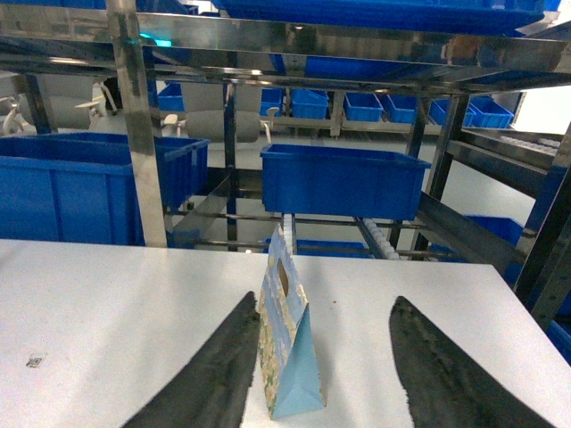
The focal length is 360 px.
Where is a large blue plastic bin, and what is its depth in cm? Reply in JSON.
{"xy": [306, 178], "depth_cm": 98.6}
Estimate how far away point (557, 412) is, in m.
0.381
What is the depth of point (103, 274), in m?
0.539
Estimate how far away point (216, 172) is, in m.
1.280
